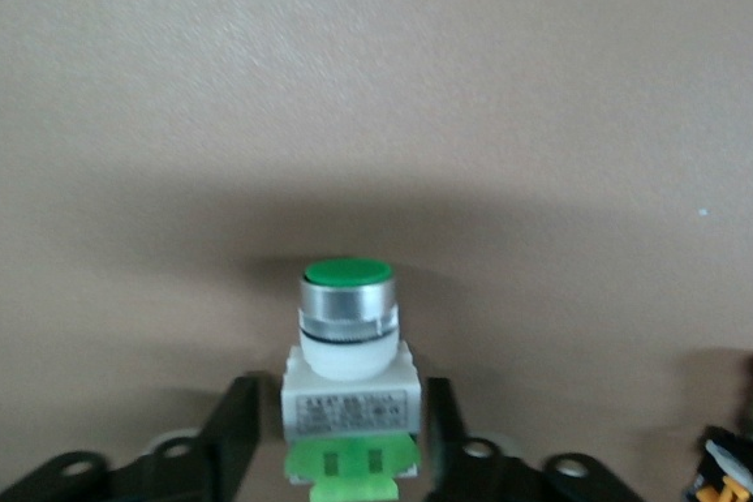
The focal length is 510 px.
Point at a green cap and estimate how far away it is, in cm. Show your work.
Pixel: (349, 273)
Endpoints: (305, 273), (392, 273)
Apparent span = 392 - 305 = 87 px
True span ≈ 2.4 cm
Depth = focal length · true span / apparent span = 510 · 2.4 / 87 = 14.1 cm
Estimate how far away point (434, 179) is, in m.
0.151
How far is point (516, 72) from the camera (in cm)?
14.7
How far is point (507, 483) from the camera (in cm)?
10.6
